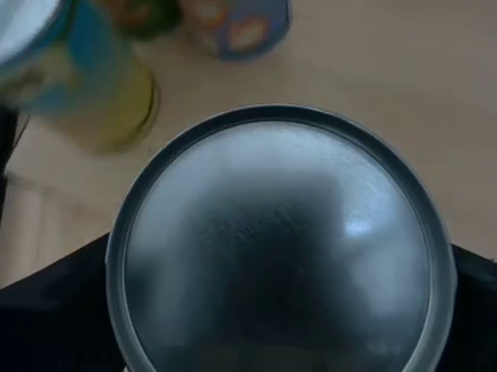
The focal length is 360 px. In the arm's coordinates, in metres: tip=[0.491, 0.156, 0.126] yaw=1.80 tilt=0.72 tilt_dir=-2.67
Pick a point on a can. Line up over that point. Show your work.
Can: pixel (21, 36)
Going straight down, the gripper lands at: (274, 237)
Gap right in the image: about -0.083 m
Gap up in the image: about 0.070 m
Image right, in the arm's axes = (cos(yaw), sin(yaw)) = (cos(1.80), sin(1.80)) = (-0.227, 0.974)
Image up, in the arm's axes = (-sin(yaw), cos(yaw)) = (-0.974, -0.227)
Move = gap right * image right + gap up * image up = -0.083 * (-0.227, 0.974) + 0.070 * (-0.974, -0.227) = (-0.049, -0.097) m
Target = tip + move = (0.491, 0.156) + (-0.049, -0.097) = (0.442, 0.059) m
Length of the move = sqrt((-0.049)^2 + (-0.097)^2) = 0.109 m
Lined up before moving (within 0.02 m)? 0.109 >= 0.02, so no
